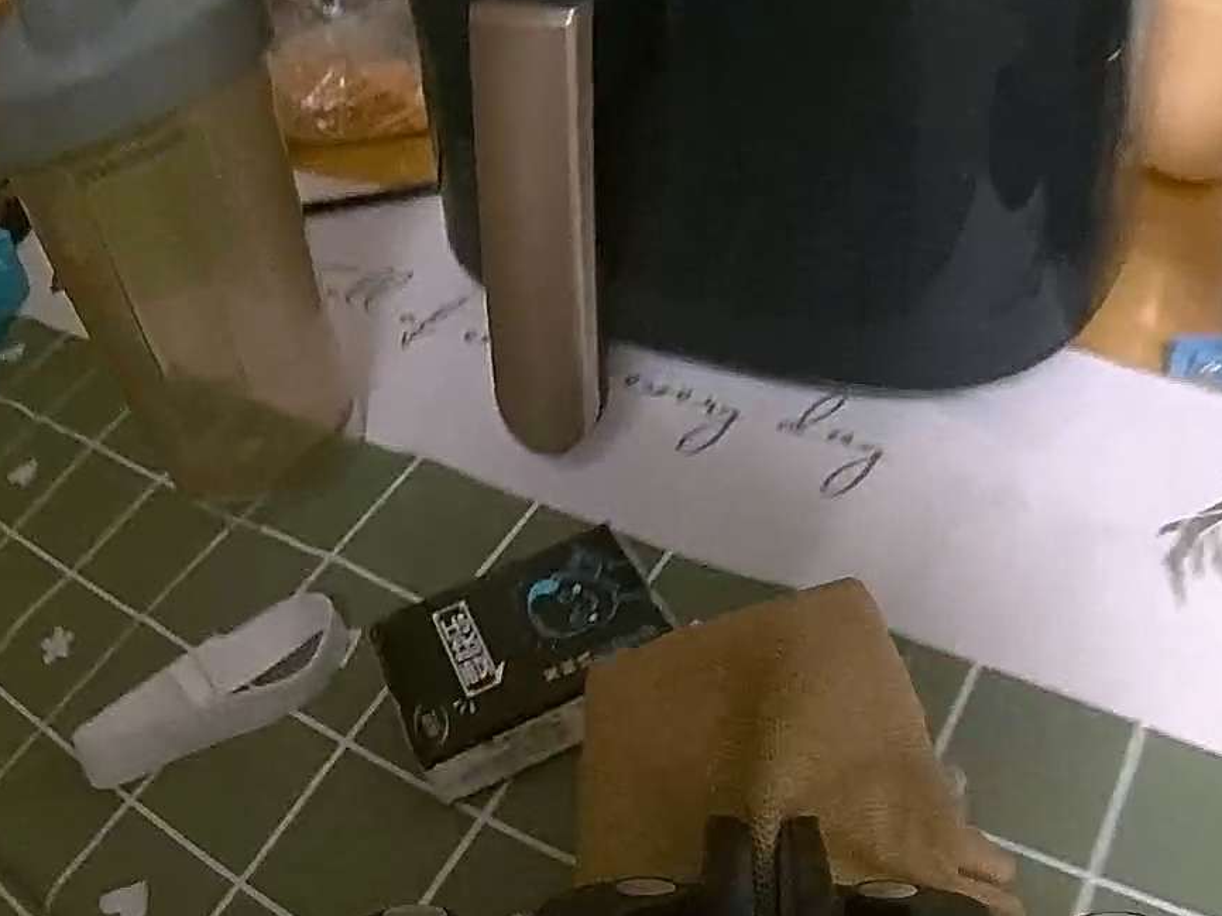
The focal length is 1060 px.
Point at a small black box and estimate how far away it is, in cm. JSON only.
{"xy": [488, 664], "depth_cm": 25.5}
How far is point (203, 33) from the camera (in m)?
0.21
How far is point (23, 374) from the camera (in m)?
0.39
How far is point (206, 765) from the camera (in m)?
0.27
